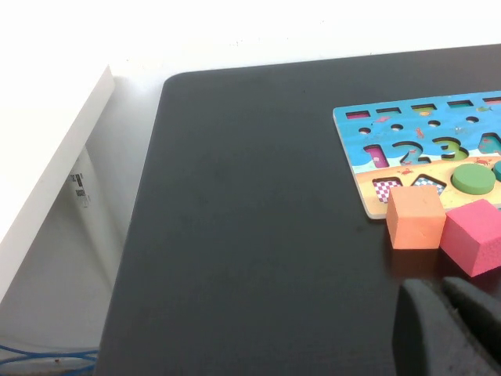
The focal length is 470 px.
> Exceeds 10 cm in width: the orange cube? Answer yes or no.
No
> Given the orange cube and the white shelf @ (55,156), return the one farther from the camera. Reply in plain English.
From the camera's viewpoint, the farther of the orange cube and the white shelf is the white shelf.
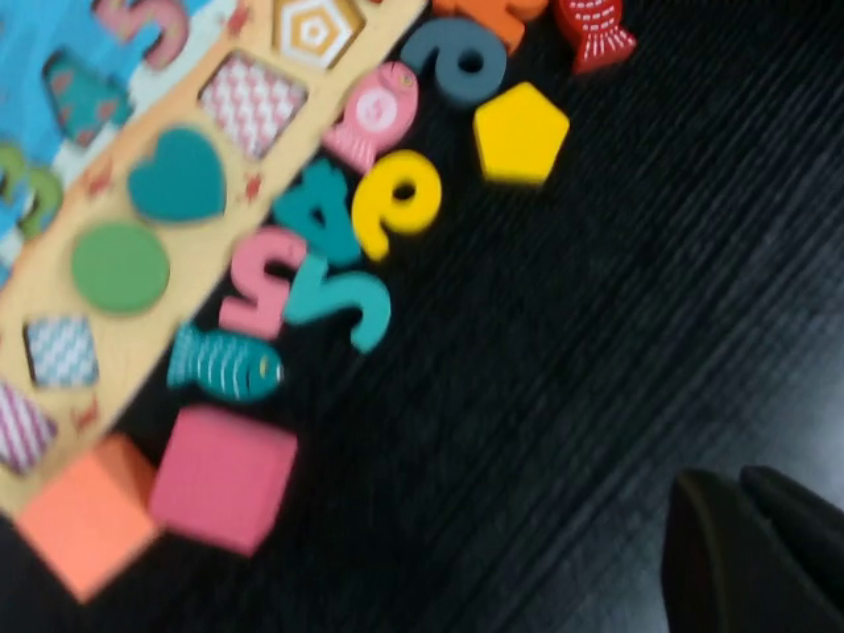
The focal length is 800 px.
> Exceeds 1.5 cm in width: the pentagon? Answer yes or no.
Yes
